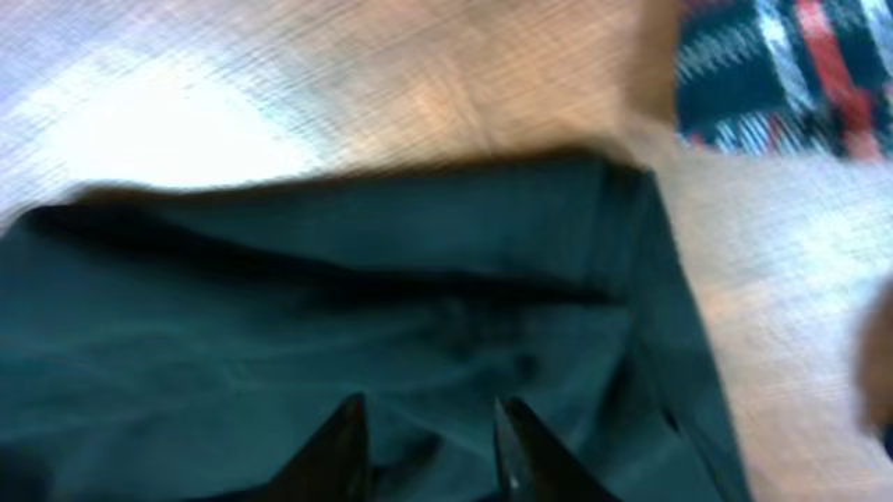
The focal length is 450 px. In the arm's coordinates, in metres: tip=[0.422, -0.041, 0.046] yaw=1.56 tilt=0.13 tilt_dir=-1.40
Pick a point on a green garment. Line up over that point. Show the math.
Green garment: pixel (441, 290)
Where the gripper would land: (465, 288)
Error right in the picture ≈ -0.008 m
Error up in the picture ≈ -0.002 m
Picture right, in the arm's axes = (cos(yaw), sin(yaw)) = (cos(1.56), sin(1.56)) = (0.011, 1.000)
Picture up, in the arm's axes = (-sin(yaw), cos(yaw)) = (-1.000, 0.011)
Move = error right * picture right + error up * picture up = -0.008 * (0.011, 1.000) + (-0.002) * (-1.000, 0.011) = (0.002, -0.008) m
New position = tip + move = (0.422, -0.041) + (0.002, -0.008) = (0.424, -0.049) m
Length of the move = sqrt(0.002^2 + (-0.008)^2) = 0.008 m
Lined up before the move (within 0.02 m)? 0.008 < 0.02, so yes
